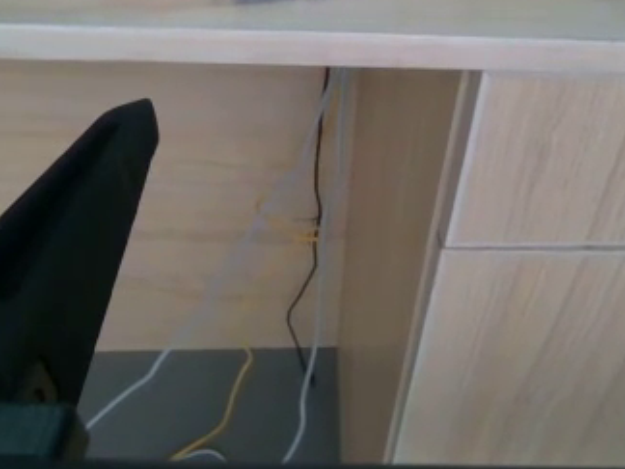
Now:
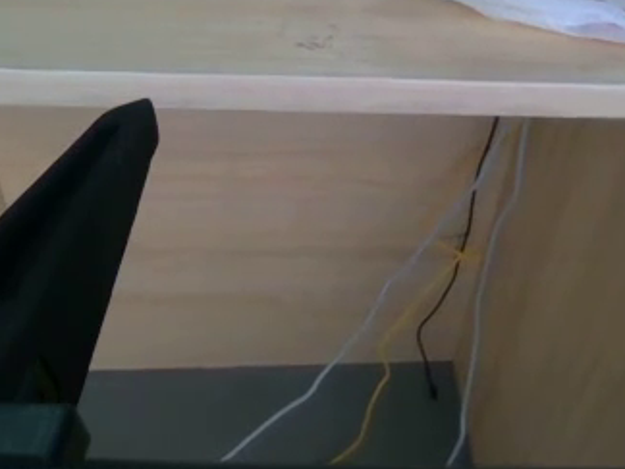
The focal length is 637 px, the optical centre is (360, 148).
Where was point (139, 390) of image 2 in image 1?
hidden
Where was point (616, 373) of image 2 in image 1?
[373, 348]
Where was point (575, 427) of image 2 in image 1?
[361, 406]
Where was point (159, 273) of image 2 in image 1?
hidden
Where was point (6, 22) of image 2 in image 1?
out of view
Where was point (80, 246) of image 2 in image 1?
on the gripper
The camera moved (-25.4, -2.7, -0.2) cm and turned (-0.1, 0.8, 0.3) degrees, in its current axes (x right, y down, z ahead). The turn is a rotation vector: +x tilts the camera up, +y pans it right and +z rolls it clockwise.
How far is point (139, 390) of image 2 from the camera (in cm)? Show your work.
In image 1: hidden, so can't triangulate
Depth by eye ≈ 113.5 cm
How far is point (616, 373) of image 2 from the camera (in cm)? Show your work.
In image 1: (373, 348)
Lens distortion: small
With the camera's turn undone = (373, 348) rotated by (0.1, -0.8, -0.3) degrees = (365, 347)
Parallax in x = 365 - 616 = -251 px
Pixels from centre = 365 - 360 = 5 px
Depth = (focal length * move right - pixels from centre * move ahead) / parallax = (637 * (-25.4) - 5 * (-0.2)) / (-251) = (-16179.8 - (-1)) / (-251) = -16178.8 / (-251) = 64.5 cm
